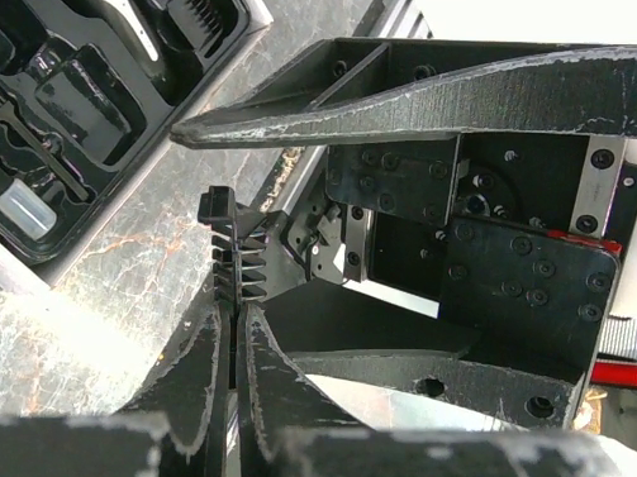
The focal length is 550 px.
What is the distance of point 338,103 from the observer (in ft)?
0.50

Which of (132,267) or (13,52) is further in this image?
(132,267)

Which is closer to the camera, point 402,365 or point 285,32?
point 402,365

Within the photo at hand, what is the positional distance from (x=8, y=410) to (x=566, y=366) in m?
0.30

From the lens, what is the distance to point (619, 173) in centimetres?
17.2

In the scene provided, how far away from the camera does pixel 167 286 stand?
409 mm

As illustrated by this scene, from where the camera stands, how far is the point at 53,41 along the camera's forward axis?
29.3 centimetres

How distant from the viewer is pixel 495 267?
0.19 metres

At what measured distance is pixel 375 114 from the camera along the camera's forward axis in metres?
0.15

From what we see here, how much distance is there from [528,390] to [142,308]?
0.942 ft

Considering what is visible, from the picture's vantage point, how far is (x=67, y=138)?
0.975ft

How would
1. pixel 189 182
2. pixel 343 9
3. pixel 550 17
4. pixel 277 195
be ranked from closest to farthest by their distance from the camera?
pixel 189 182
pixel 277 195
pixel 343 9
pixel 550 17

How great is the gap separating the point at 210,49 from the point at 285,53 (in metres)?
0.15

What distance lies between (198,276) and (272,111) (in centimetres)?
29.8

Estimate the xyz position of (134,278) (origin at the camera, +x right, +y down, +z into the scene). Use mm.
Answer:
(-134, 29, 386)

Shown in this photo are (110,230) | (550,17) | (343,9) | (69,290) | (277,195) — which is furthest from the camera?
(550,17)

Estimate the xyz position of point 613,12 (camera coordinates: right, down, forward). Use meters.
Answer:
(0.315, -0.246, 0.642)

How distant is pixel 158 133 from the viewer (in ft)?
1.12

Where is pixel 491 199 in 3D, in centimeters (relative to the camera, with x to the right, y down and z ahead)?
(5.7, -1.3, 19.3)

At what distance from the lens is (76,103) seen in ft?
1.00

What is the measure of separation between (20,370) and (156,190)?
0.16m

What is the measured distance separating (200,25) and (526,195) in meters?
0.28

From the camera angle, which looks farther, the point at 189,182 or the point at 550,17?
the point at 550,17
